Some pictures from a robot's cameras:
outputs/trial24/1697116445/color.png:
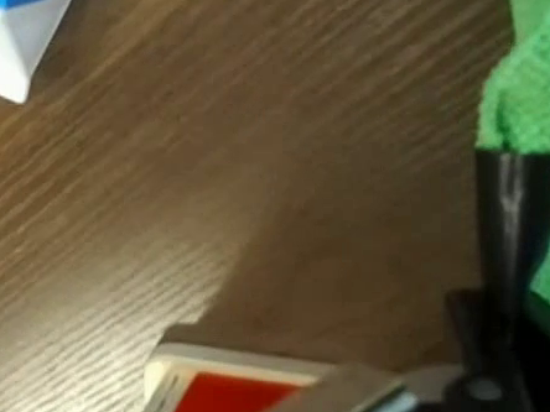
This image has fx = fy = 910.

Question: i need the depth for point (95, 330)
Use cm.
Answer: 29.8 cm or so.

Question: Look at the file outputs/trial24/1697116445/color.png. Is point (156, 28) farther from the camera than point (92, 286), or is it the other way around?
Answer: I'd go with point (92, 286).

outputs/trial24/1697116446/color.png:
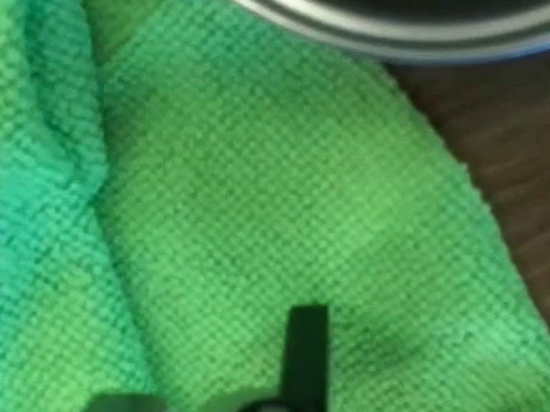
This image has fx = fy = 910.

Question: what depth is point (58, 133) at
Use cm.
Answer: It's 15.3 cm away.

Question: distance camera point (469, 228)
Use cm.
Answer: Approximately 15.5 cm.

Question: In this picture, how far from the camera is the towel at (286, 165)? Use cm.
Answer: About 15.8 cm from the camera.

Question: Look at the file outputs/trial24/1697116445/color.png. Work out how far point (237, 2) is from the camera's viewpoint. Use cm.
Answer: The camera is 24.3 cm from point (237, 2).

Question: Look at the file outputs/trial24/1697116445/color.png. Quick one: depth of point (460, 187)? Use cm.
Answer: Its depth is about 24.7 cm.

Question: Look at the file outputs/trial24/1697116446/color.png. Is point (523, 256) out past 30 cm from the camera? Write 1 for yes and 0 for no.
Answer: 0

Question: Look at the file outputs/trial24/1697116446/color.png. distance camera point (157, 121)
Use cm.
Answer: It's 15.8 cm away.

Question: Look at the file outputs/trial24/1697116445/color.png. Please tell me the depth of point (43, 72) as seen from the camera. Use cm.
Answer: The depth is 26.6 cm.

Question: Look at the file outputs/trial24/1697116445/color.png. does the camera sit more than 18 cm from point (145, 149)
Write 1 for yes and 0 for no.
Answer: 1

